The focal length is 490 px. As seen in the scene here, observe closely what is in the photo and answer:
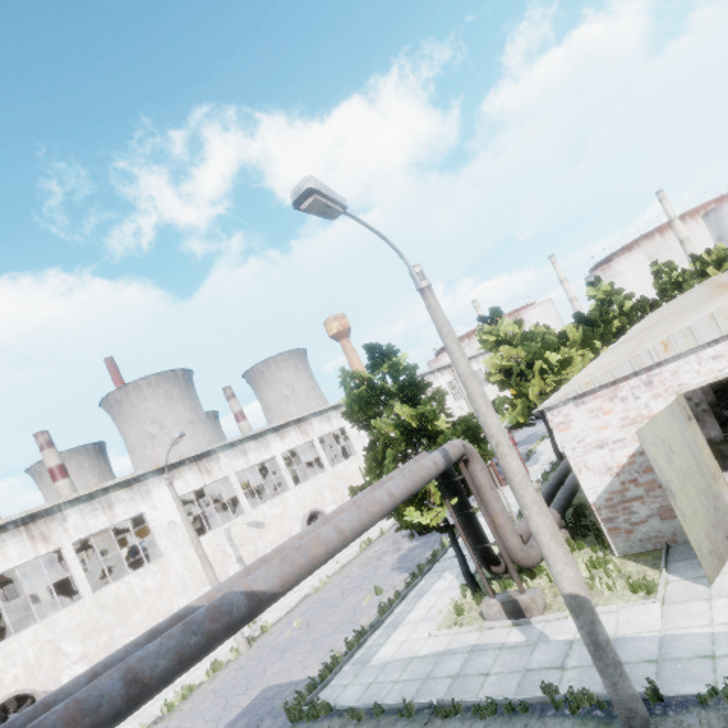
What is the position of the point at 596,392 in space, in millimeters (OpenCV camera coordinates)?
(6728, 902, 13682)

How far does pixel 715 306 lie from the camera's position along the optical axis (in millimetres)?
12777

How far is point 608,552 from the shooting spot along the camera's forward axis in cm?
1312

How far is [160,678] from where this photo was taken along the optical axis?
5805mm

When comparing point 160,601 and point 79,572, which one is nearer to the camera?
point 79,572

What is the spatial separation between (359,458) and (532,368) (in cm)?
1792

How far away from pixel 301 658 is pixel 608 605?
1178 cm

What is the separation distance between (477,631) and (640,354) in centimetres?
907

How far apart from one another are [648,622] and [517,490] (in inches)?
217

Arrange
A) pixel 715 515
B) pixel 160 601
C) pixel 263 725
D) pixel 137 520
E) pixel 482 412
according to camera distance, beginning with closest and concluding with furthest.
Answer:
1. pixel 482 412
2. pixel 715 515
3. pixel 263 725
4. pixel 160 601
5. pixel 137 520

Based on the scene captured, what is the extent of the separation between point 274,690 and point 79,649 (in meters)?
10.7

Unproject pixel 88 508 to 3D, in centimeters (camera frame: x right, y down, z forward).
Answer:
(-1344, 723, 2405)

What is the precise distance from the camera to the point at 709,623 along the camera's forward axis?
933 cm

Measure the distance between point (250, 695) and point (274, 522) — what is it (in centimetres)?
1473

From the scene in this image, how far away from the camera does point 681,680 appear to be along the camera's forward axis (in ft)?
27.1

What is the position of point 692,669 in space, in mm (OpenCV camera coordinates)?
(6159, 5755, 8381)

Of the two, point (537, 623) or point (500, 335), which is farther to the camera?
point (500, 335)

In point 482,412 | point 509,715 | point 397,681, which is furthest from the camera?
point 397,681

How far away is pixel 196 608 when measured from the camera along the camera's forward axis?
7.55m

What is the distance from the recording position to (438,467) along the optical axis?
12.3 meters

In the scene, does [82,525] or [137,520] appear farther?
[137,520]

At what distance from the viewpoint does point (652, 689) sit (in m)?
8.06

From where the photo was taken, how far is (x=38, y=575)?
23.8 meters
